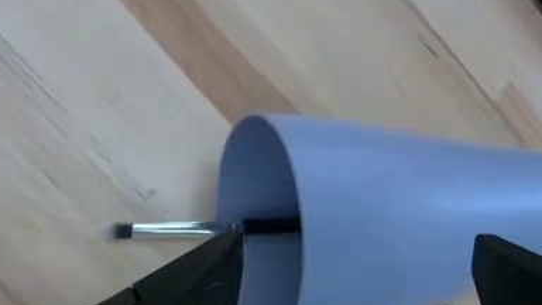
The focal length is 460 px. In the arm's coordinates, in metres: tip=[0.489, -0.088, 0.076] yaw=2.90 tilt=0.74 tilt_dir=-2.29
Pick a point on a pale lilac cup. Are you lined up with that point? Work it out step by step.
Pale lilac cup: at (408, 235)
Going straight down, the gripper lands at: (336, 257)
Offset right in the image ≈ 0.025 m
Offset up in the image ≈ 0.008 m
Image right, in the arm's axes = (cos(yaw), sin(yaw)) = (cos(2.90), sin(2.90)) = (-0.971, 0.239)
Image up, in the arm's axes = (-sin(yaw), cos(yaw)) = (-0.239, -0.971)
Move = offset right · image right + offset up · image up = 0.025 · (-0.971, 0.239) + 0.008 · (-0.239, -0.971) = (-0.026, -0.002) m
Target = tip + move = (0.489, -0.088) + (-0.026, -0.002) = (0.463, -0.090) m
Length of the move = √((-0.026)² + (-0.002)²) = 0.026 m
Lined up (within 0.02 m)? 0.026 ≥ 0.02, so no
